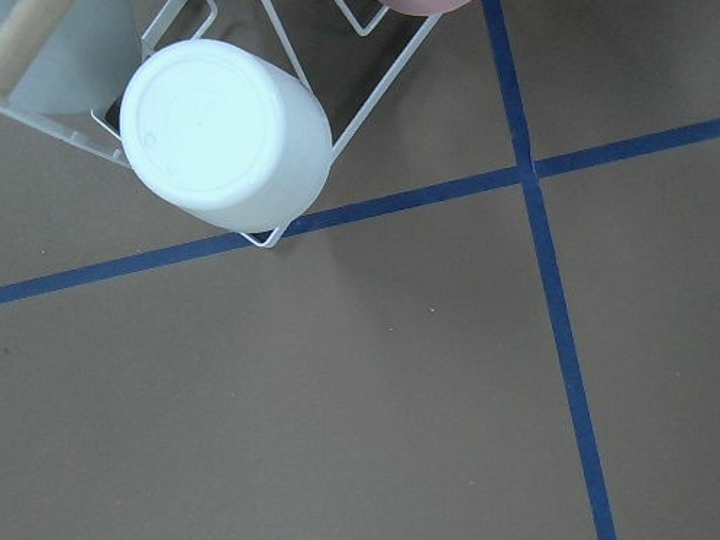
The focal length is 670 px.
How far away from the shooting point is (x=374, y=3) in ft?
1.28

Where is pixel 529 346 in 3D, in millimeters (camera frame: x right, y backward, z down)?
(95, -376, 43)

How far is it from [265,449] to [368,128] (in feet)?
0.65

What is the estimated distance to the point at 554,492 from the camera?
371 millimetres

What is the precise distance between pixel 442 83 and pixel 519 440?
0.678 ft

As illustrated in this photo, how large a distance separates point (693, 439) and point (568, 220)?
0.14 meters

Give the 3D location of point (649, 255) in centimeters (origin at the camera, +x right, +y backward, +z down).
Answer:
(15.9, -36.8, -0.8)

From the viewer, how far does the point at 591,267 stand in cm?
37.2

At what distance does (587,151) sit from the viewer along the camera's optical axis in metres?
0.37

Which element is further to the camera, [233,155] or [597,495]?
[597,495]

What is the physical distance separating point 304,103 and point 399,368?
17.9cm

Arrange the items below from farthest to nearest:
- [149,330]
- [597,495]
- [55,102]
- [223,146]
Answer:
[149,330] > [597,495] > [55,102] > [223,146]

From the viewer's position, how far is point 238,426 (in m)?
0.40

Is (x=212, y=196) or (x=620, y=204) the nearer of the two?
(x=212, y=196)

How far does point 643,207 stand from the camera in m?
0.37

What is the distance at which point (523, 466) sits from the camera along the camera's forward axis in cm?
37.4

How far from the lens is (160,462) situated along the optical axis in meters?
0.40

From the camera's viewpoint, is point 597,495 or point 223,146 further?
point 597,495

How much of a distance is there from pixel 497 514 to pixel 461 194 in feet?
0.60

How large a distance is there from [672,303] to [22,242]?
0.39 meters

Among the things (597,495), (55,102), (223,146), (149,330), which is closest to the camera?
(223,146)

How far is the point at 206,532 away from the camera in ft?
1.31

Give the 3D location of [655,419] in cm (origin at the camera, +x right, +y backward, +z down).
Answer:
(16.2, -36.5, 8.2)
